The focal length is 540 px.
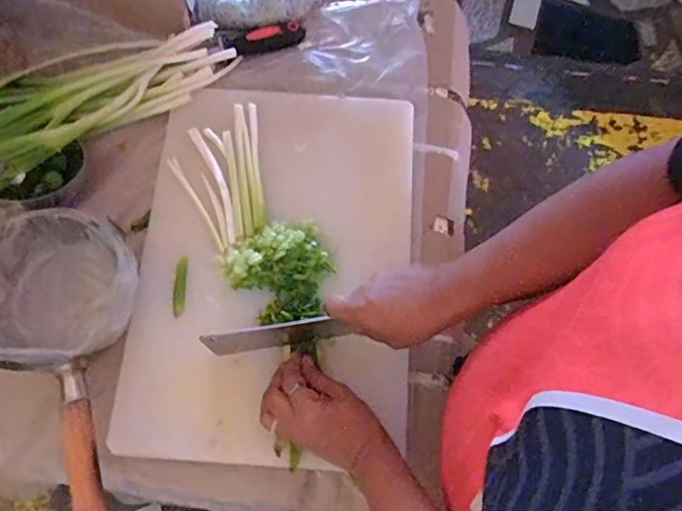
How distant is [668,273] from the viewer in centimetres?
24.1

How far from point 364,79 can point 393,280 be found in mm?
320

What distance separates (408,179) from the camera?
66.6 cm

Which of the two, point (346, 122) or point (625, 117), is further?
point (625, 117)

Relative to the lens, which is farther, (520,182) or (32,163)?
(520,182)

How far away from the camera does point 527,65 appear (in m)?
1.686

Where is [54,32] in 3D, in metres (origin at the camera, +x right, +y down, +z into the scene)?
(-0.377, -0.295, 0.693)

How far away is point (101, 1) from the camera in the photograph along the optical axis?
2.148 feet

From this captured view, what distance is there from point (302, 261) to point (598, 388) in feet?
1.310

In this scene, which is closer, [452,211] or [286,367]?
[286,367]

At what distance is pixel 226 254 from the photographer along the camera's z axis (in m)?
0.617

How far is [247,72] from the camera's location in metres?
0.701

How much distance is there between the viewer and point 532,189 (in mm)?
1542

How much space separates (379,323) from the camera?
50.7cm

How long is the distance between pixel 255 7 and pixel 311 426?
53.3 centimetres

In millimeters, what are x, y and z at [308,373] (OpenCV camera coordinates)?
(-33, 119, 555)

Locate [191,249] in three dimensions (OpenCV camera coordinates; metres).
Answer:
(-0.173, -0.008, 0.624)

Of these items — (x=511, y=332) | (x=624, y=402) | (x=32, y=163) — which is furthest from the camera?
(x=32, y=163)

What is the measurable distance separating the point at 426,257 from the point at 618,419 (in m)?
0.407

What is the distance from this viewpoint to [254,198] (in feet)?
2.090

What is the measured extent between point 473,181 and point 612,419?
134.9cm

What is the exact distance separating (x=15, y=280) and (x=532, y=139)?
1.376 m

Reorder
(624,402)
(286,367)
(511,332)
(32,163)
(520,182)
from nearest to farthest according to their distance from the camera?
(624,402) → (511,332) → (286,367) → (32,163) → (520,182)
